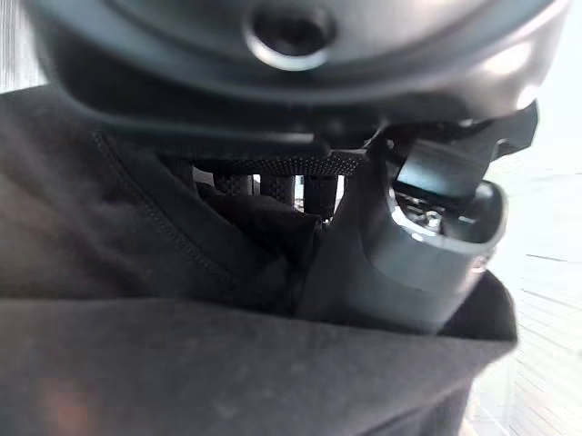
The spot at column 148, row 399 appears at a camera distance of 6.2 cm.
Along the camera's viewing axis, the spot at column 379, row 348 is 7.2 cm out.
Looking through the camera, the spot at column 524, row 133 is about 6.1 cm away.
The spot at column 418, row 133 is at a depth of 6.0 cm.
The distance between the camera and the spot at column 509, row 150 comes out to 6.3 cm.
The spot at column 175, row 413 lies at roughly 6.0 cm from the camera.
